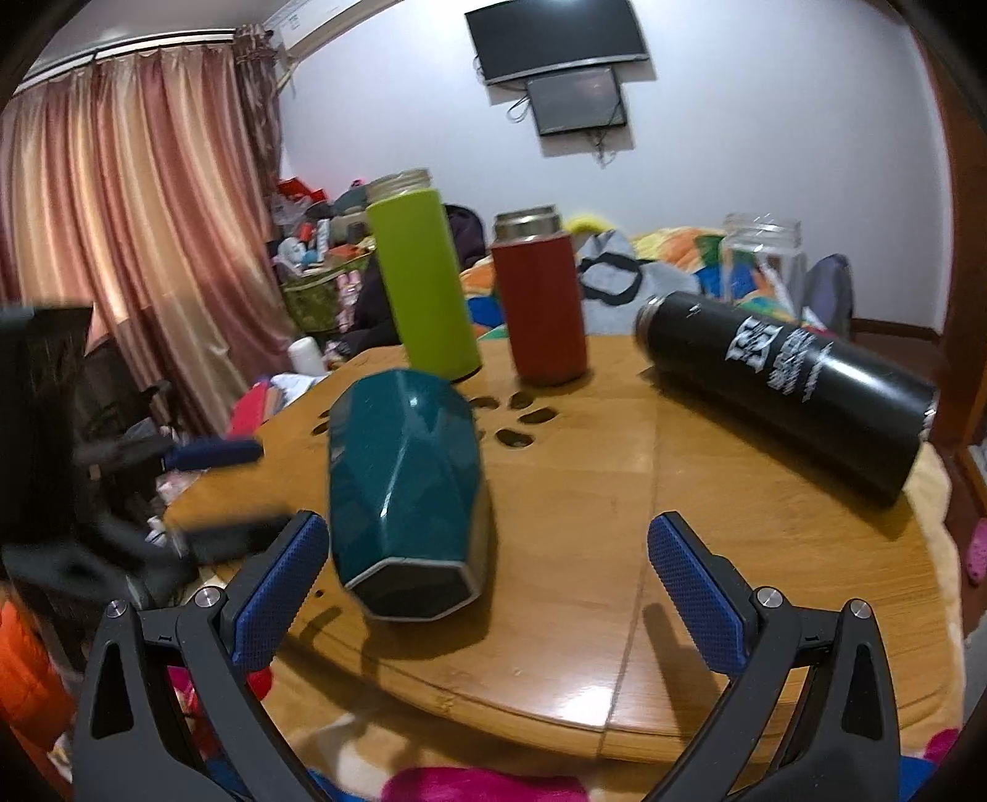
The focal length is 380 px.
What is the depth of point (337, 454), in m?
0.134
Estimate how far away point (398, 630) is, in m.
0.131
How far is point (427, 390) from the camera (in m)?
0.154
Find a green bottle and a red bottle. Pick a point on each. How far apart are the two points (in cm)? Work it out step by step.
Green bottle: at (416, 252), depth ≈ 27.5 cm
Red bottle: at (532, 248), depth ≈ 23.3 cm
Difference in the image plane ≈ 8.6 cm
Depth difference = 27.5 - 23.3 = 4.2 cm
Distance = √(difference in the image plane² + depth difference²) = √(8.6² + 4.2²) = 9.6 cm
